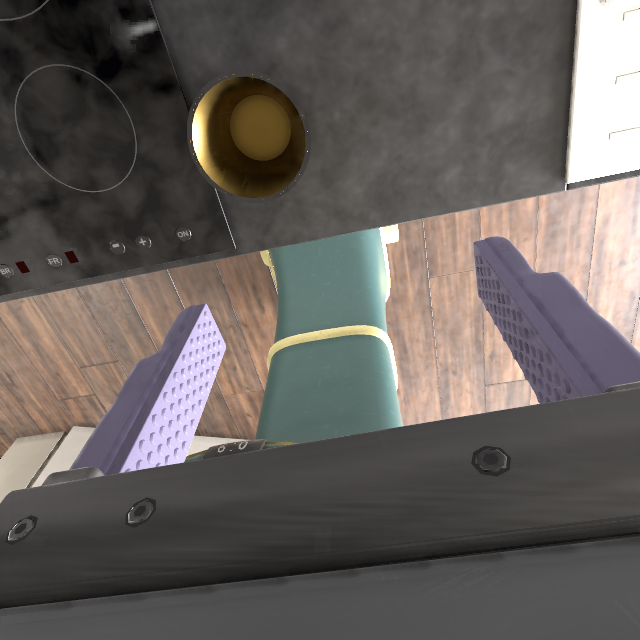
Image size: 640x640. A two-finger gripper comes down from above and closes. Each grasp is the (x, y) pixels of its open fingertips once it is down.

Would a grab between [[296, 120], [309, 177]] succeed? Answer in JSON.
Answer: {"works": false, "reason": "finger_hits_object"}

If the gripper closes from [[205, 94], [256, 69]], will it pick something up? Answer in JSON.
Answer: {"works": false, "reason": "too_narrow"}

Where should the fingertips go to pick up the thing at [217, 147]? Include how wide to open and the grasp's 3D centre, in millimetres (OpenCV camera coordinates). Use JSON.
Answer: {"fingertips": [[225, 48], [234, 113]], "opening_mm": 60, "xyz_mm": [-94, -249, 458]}

